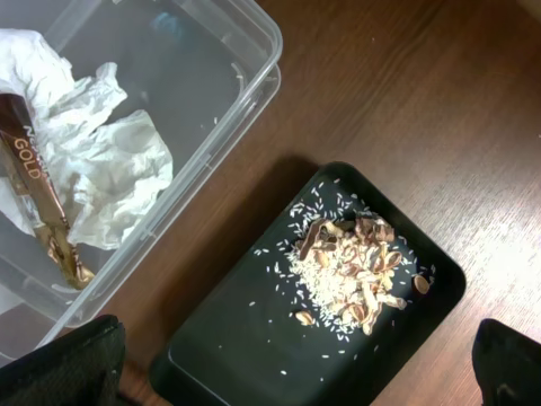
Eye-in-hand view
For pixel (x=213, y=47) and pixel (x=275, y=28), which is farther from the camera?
Pixel (x=213, y=47)
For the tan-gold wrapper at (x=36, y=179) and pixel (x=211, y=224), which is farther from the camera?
Pixel (x=211, y=224)
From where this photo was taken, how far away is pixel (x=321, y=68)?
~36.5 cm
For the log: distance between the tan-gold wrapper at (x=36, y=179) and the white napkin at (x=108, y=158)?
~5.7 cm
